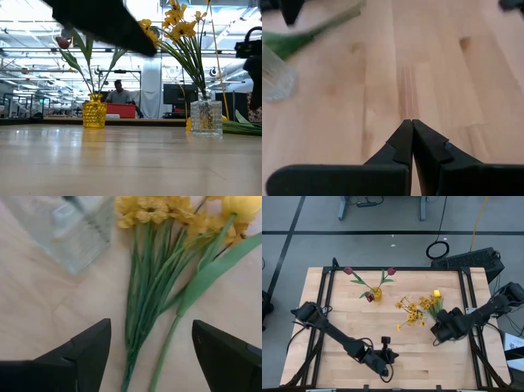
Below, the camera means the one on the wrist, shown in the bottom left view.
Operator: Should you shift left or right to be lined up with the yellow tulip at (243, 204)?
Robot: The lateral correction needed for the yellow tulip at (243, 204) is to the right.
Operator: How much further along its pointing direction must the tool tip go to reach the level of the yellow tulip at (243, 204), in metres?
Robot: To be level with the yellow tulip at (243, 204), the gripper must still advance 0.095 metres.
